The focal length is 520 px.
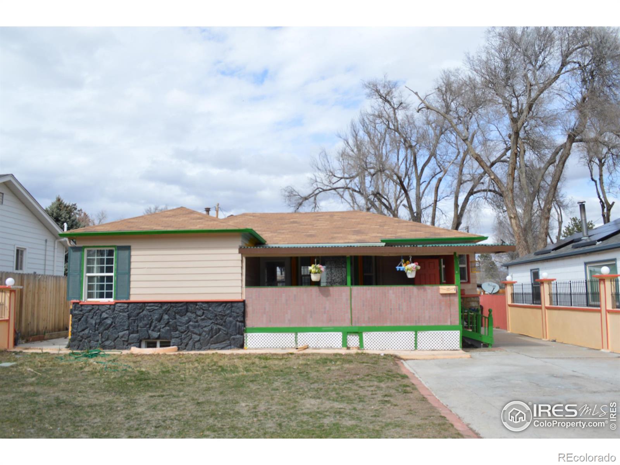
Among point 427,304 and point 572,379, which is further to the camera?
point 427,304

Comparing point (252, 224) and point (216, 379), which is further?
point (252, 224)

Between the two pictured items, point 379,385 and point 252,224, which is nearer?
point 379,385

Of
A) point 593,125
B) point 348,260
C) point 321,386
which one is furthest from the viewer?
point 593,125

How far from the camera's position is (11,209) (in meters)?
18.0

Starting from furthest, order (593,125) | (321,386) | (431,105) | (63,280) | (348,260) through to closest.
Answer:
(431,105)
(593,125)
(63,280)
(348,260)
(321,386)

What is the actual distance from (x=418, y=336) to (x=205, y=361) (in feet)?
17.0

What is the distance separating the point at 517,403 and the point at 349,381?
2.71 m

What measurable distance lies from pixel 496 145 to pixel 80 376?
24419 mm

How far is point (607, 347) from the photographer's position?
1248 centimetres

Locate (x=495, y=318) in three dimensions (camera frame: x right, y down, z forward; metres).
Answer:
(8.09, 3.75, 22.67)

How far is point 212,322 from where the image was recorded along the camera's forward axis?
12.6 m

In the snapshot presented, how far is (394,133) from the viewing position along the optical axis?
107 ft

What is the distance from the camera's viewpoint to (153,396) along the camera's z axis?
740 cm

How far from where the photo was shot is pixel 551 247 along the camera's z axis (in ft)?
63.4

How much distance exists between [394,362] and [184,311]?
523 centimetres

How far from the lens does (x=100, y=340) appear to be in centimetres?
1267

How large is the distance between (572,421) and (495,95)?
22.1 m

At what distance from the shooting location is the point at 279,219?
17562mm

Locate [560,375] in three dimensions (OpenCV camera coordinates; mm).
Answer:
(4357, 2480, 9008)

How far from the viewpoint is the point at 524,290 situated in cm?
1894

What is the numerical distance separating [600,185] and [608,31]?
11654 millimetres

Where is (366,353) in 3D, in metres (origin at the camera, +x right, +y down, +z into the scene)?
(1.31, 2.79, 11.97)
